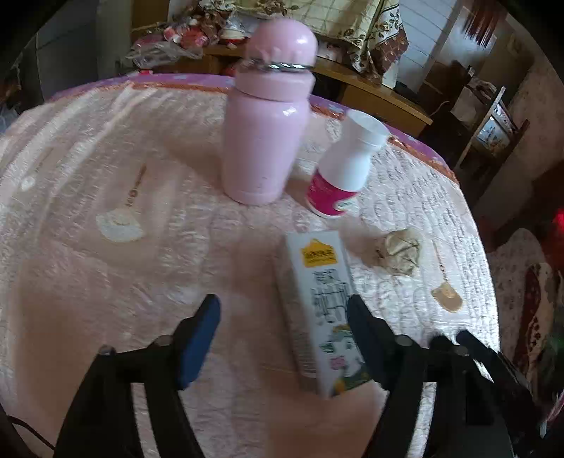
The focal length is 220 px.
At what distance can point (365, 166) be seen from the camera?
0.558 ft

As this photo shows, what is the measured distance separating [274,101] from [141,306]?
0.590 feet

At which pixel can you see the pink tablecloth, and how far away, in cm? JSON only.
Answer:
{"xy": [106, 159], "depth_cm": 20.1}

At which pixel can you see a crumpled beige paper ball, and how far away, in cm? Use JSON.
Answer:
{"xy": [400, 255], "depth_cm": 17.7}

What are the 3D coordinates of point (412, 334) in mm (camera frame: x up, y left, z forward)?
(-94, -133, 176)

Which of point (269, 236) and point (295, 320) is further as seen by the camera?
point (269, 236)

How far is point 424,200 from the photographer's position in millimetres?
297

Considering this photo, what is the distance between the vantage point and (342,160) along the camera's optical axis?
16.7 cm

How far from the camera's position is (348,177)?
17.5cm

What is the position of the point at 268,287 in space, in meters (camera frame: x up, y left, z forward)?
(-0.037, 0.011, 0.173)

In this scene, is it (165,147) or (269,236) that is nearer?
(269,236)

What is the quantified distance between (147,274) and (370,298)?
0.657 ft

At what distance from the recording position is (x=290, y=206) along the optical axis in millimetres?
221

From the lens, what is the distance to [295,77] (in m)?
0.108

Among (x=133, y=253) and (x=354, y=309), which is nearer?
(x=354, y=309)

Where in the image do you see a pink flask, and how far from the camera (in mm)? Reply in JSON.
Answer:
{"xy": [268, 116], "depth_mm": 129}

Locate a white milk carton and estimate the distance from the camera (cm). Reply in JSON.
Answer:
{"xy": [323, 310], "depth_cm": 13.3}

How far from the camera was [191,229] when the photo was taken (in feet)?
0.602

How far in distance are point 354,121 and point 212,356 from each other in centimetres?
20.5

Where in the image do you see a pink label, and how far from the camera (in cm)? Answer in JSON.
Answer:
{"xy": [329, 194], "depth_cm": 19.4}

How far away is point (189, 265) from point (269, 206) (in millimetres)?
97

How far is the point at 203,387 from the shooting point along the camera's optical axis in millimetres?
123
